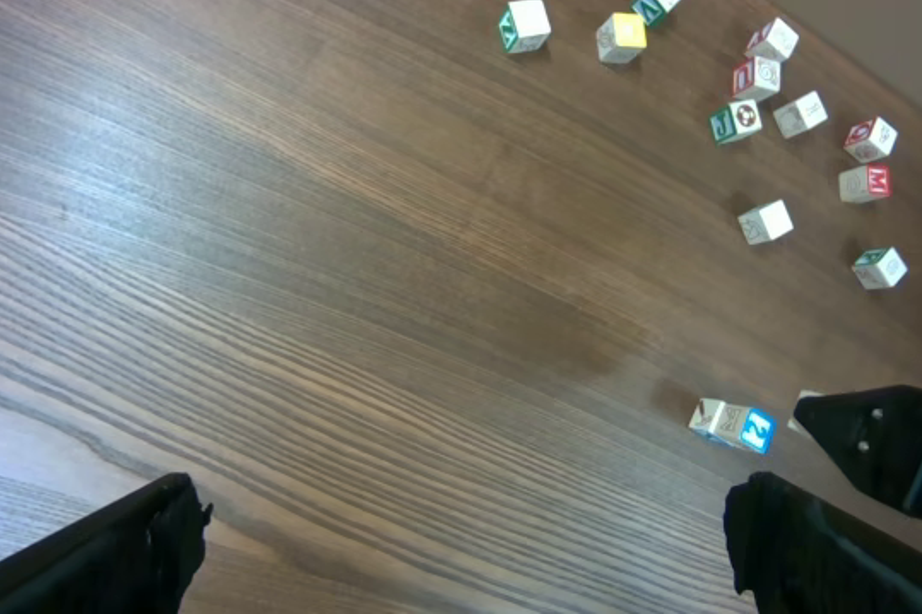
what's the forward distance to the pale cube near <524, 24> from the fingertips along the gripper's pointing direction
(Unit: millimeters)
438 mm.
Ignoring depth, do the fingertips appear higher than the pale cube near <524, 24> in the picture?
No.
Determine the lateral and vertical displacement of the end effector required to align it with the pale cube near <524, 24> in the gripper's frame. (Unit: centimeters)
Right by 4.2 cm, then up by 8.1 cm.
